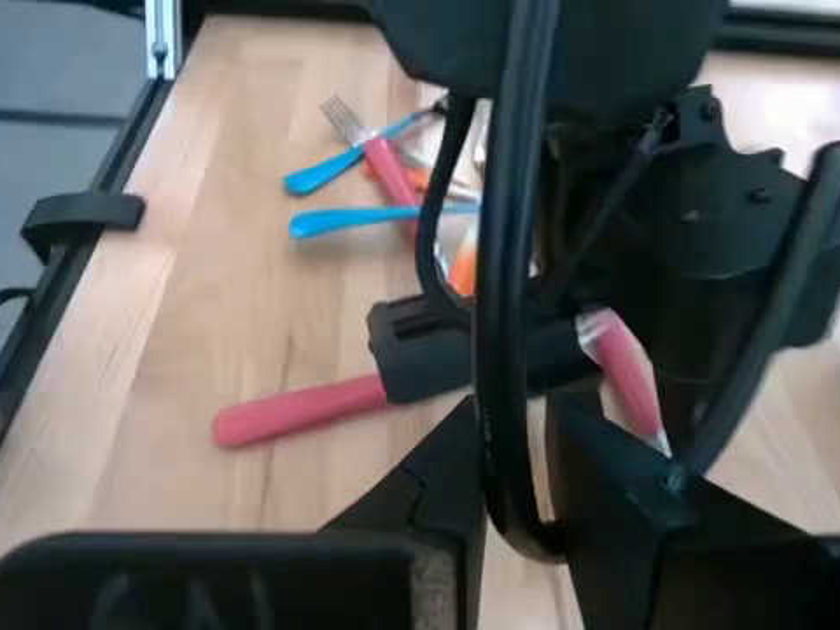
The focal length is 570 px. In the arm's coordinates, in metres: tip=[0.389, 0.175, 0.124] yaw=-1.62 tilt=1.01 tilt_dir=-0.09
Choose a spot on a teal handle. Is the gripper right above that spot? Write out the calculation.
Teal handle: pixel (319, 221)
Going straight down, the gripper lands at: (469, 573)
Error right in the picture: about -0.078 m
Error up in the picture: about 0.167 m
Picture right, in the arm's axes = (cos(yaw), sin(yaw)) = (cos(-1.62), sin(-1.62)) = (-0.049, -0.999)
Picture up, in the arm's axes = (-sin(yaw), cos(yaw)) = (0.999, -0.049)
Move = error right * picture right + error up * picture up = -0.078 * (-0.049, -0.999) + 0.167 * (0.999, -0.049) = (0.171, 0.070) m
New position = tip + move = (0.389, 0.175) + (0.171, 0.070) = (0.560, 0.245) m
Length of the move = sqrt(0.171^2 + 0.070^2) = 0.185 m
Lined up (within 0.02 m)? 0.185 >= 0.02, so no
